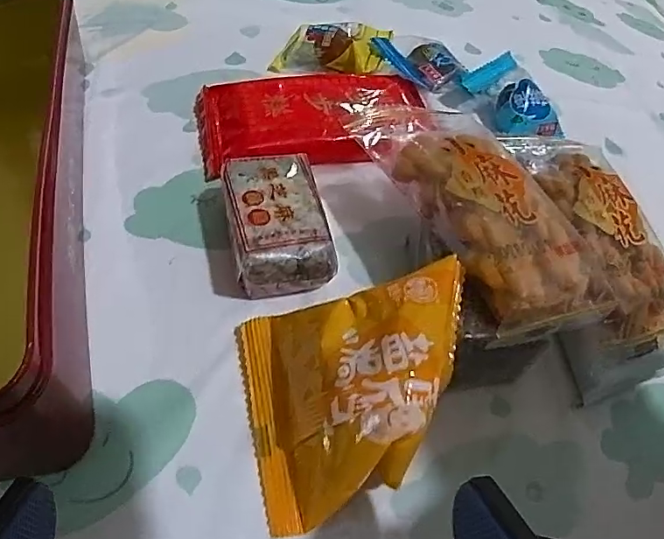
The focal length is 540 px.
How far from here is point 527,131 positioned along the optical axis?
0.249 metres

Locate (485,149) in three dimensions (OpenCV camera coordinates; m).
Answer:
(0.054, -0.042, 0.180)

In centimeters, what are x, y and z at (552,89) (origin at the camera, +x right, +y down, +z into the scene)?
(13.8, -11.3, 30.2)

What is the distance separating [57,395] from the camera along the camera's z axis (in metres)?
0.116

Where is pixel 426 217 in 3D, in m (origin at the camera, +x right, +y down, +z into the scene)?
(0.031, -0.017, 0.173)

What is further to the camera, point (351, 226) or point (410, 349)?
point (351, 226)

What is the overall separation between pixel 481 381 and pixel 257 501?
8.4 cm

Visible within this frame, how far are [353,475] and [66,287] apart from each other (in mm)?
96

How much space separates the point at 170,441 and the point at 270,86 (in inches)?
6.49

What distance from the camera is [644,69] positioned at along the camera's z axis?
1.189 feet

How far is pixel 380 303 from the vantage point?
0.146 m

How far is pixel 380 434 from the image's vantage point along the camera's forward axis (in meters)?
0.122

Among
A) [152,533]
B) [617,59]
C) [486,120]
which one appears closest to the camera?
[152,533]

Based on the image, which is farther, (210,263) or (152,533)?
(210,263)

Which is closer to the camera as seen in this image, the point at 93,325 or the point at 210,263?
the point at 93,325

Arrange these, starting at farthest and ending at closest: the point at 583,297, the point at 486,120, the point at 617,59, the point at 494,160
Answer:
1. the point at 617,59
2. the point at 486,120
3. the point at 494,160
4. the point at 583,297

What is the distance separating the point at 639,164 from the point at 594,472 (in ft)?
0.636

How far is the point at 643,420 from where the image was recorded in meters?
0.175

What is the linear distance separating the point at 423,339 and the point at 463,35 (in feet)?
0.875

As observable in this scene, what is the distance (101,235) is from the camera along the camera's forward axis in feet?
0.628

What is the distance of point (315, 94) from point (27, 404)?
183mm

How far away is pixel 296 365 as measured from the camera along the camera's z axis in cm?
15.1

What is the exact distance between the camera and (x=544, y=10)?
388 mm
